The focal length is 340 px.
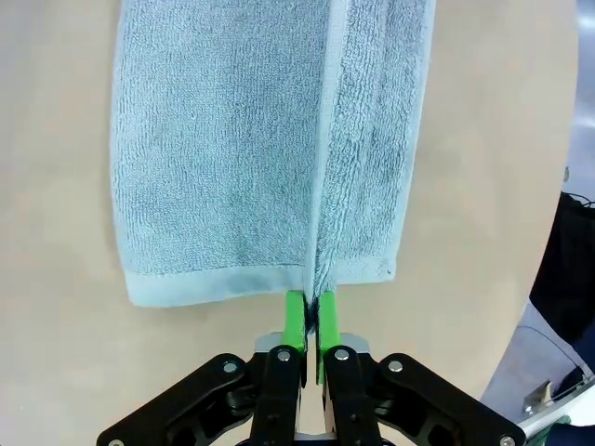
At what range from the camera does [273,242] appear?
0.587 ft

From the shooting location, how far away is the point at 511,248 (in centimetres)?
23.7

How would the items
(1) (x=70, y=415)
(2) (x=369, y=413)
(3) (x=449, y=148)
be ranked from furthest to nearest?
(1) (x=70, y=415) > (3) (x=449, y=148) > (2) (x=369, y=413)

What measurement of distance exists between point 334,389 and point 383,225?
119mm

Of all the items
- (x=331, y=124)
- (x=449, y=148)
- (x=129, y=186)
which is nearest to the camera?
(x=331, y=124)

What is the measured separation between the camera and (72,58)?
133 mm

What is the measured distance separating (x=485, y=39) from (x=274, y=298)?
22.0 centimetres

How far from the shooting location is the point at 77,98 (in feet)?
0.467

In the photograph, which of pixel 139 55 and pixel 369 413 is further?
pixel 139 55

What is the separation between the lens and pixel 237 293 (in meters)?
0.182

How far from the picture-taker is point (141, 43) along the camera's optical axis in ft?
0.456

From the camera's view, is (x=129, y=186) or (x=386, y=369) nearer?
(x=386, y=369)

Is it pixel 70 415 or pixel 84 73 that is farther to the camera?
pixel 70 415

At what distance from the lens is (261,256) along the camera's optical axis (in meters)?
0.180

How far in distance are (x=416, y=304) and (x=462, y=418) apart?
16.7 cm

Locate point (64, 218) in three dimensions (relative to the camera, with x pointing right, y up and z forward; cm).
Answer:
(-13.7, 0.7, 16.4)

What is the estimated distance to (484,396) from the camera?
185.6 centimetres

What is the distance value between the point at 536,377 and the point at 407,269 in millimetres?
2729

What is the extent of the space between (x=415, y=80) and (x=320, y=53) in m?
0.056

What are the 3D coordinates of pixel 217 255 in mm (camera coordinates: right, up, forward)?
(-43, -13, 173)

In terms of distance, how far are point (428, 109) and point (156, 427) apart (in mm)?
201

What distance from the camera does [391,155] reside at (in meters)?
0.176

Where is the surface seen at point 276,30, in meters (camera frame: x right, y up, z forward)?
(-0.012, 0.102, 0.150)
